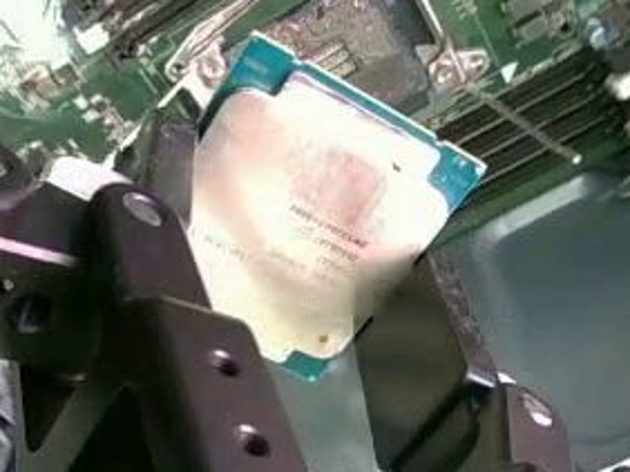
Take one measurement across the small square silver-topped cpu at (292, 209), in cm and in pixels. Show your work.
Actual size ≈ 4.3 cm
Edge pixels: (194, 150), (400, 274)
Size in the image = √((400 − 194)² + (274 − 150)²) = 240 px
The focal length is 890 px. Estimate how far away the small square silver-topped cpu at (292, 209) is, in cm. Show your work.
Depth = focal length × actual size / size in the image = 890 × 4.3 / 240 = 15.9 cm
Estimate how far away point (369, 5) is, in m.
0.311
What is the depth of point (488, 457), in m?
0.115
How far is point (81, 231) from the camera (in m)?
0.116
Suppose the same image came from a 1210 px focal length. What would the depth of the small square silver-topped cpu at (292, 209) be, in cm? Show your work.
Depth = focal length × actual size / size in the image = 1210 × 4.3 / 240 = 21.7 cm
